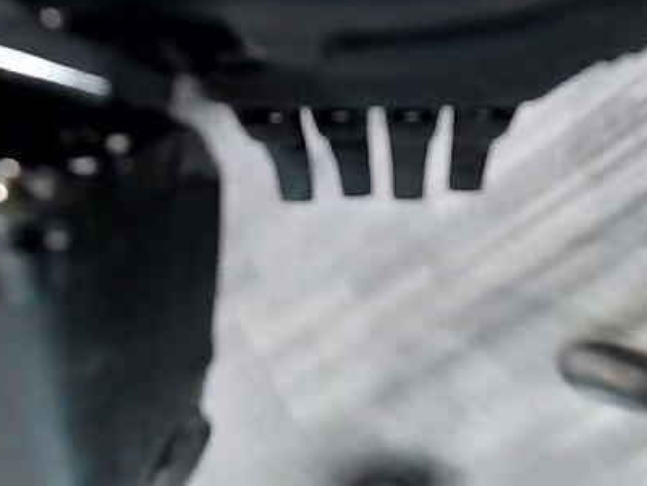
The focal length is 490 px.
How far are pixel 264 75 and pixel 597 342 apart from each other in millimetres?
624

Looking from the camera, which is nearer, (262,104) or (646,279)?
(262,104)

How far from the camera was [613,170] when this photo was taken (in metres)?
0.54

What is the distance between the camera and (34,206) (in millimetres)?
50

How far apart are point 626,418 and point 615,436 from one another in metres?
0.03

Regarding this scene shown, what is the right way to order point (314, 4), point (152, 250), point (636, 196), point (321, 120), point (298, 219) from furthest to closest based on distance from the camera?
1. point (298, 219)
2. point (636, 196)
3. point (321, 120)
4. point (152, 250)
5. point (314, 4)

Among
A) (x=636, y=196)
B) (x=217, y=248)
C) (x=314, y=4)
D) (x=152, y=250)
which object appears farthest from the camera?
(x=636, y=196)

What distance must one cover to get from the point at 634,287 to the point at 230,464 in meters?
0.59

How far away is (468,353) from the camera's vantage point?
0.61 metres

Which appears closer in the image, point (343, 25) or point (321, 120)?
point (343, 25)

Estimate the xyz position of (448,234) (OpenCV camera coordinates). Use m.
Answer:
(0.161, -0.011, 0.611)

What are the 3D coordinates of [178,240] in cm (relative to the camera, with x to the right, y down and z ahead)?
(-2.1, -0.1, 7.6)

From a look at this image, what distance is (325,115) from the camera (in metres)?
0.12

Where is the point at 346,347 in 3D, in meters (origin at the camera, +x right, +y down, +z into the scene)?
(0.033, 0.138, 0.659)

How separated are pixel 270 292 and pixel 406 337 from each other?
197 mm

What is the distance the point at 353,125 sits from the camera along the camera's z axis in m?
0.13

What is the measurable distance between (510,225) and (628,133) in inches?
7.04

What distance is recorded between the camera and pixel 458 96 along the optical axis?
6.6 centimetres

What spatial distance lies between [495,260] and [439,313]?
0.328 feet

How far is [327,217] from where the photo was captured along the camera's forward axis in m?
0.66

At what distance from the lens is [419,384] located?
2.070 ft

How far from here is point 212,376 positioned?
2.393 ft

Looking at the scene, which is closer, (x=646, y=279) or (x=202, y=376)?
(x=202, y=376)
